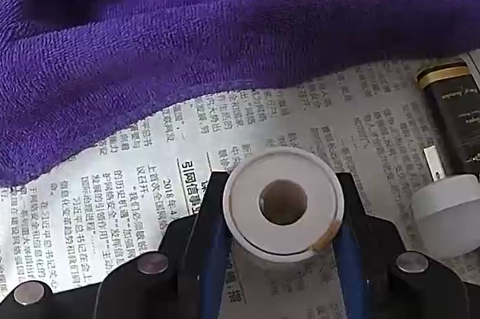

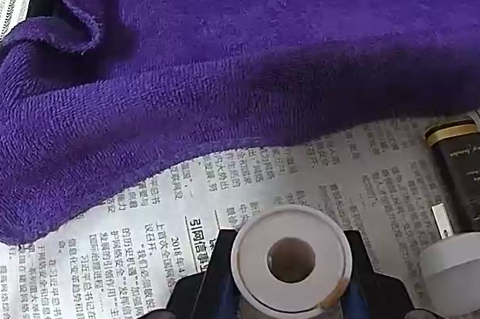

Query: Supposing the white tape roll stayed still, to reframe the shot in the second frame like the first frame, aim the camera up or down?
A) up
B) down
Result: B)
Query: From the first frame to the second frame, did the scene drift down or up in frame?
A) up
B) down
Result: B)
